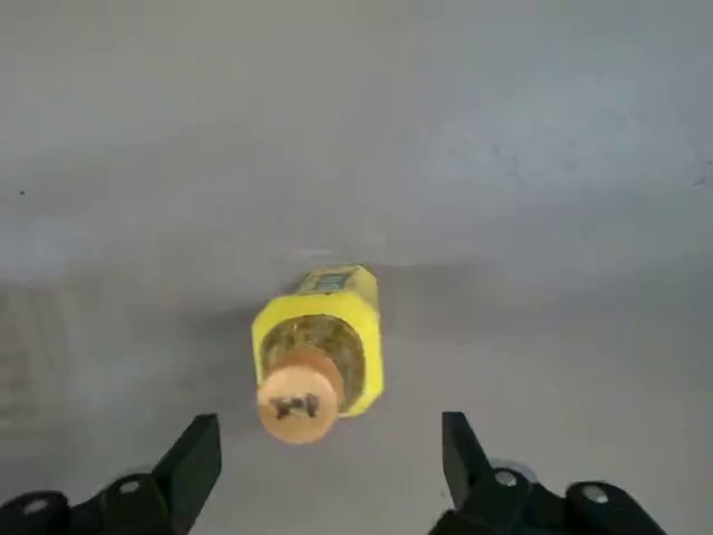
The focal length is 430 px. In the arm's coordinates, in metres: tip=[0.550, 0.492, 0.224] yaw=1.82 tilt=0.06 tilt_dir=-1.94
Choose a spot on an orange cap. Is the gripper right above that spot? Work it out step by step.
Orange cap: pixel (301, 392)
Where the gripper would land: (334, 420)
Gap right in the image ≈ -0.010 m
Gap up in the image ≈ 0.012 m
Image right, in the arm's axes = (cos(yaw), sin(yaw)) = (cos(1.82), sin(1.82)) = (-0.247, 0.969)
Image up, in the arm's axes = (-sin(yaw), cos(yaw)) = (-0.969, -0.247)
Move = gap right × image right + gap up × image up = -0.010 × (-0.247, 0.969) + 0.012 × (-0.969, -0.247) = (-0.009, -0.013) m
Goal = tip + move = (0.550, 0.492) + (-0.009, -0.013) = (0.541, 0.479) m
Distance to move = √((-0.009)² + (-0.013)²) = 0.016 m
Lined up (within 0.02 m)? 0.016 < 0.02, so yes
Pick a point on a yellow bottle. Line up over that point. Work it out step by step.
Yellow bottle: pixel (315, 334)
Where the gripper would land: (334, 420)
Gap right in the image ≈ -0.010 m
Gap up in the image ≈ 0.024 m
Image right, in the arm's axes = (cos(yaw), sin(yaw)) = (cos(1.82), sin(1.82)) = (-0.247, 0.969)
Image up, in the arm's axes = (-sin(yaw), cos(yaw)) = (-0.969, -0.247)
Move = gap right × image right + gap up × image up = -0.010 × (-0.247, 0.969) + 0.024 × (-0.969, -0.247) = (-0.021, -0.016) m
Goal = tip + move = (0.550, 0.492) + (-0.021, -0.016) = (0.529, 0.476) m
Distance to move = √((-0.021)² + (-0.016)²) = 0.026 m
Lined up before the move (within 0.02 m)? 0.026 ≥ 0.02, so no
